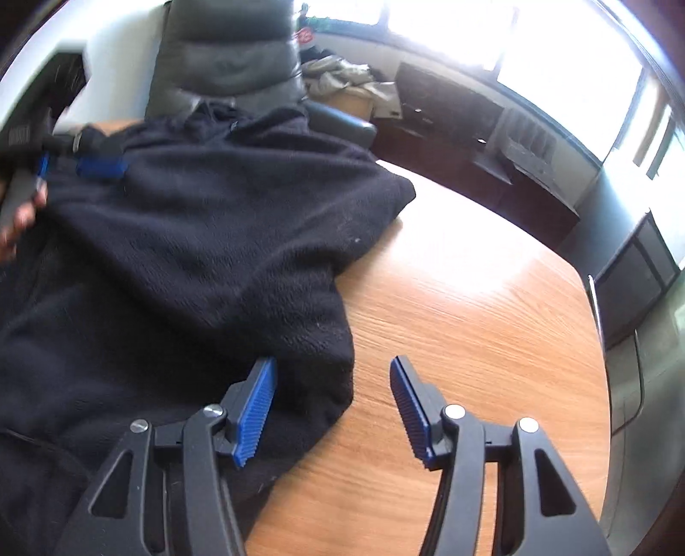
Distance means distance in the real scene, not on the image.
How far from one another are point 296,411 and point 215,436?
6.5 cm

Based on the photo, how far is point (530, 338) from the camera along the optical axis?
207 millimetres

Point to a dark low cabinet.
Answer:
(471, 141)

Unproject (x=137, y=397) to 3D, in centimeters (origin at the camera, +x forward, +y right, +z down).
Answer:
(11.2, -11.6, 6.1)

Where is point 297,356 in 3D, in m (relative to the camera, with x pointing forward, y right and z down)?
(0.117, -0.018, 0.029)

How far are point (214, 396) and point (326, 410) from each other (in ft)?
0.208

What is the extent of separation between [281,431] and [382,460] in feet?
0.210

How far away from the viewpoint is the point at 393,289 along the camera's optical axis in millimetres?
210

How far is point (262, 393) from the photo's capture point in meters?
0.095

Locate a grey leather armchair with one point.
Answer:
[227, 64]

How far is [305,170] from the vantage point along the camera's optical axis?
212 millimetres

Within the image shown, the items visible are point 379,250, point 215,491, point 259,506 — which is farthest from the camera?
point 379,250

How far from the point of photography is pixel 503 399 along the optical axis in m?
0.167

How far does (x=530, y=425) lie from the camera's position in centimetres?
6.3

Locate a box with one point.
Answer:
(352, 104)

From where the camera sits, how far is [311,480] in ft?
0.396

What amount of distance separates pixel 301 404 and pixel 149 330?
0.339 ft

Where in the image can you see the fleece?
(193, 240)

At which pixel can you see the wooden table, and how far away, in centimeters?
(450, 308), 20.9 centimeters

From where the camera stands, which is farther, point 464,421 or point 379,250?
point 379,250

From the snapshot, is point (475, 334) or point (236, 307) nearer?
point (236, 307)

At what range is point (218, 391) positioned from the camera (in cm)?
13.2
